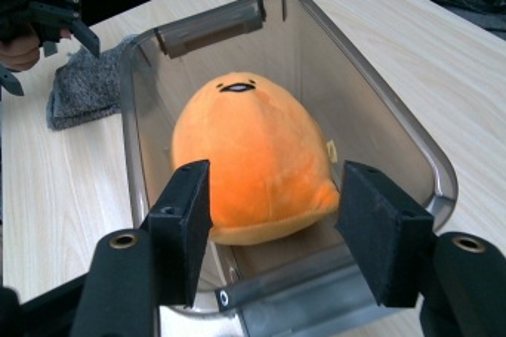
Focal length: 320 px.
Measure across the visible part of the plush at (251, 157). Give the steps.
Physical size ≈ 13.3 cm
Edges: (212, 80), (290, 233)
Size in the image = √((290 - 212)² + (233 - 80)²) = 172 px
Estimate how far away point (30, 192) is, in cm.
36.6
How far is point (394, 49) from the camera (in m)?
0.398
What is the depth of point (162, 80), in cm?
29.7
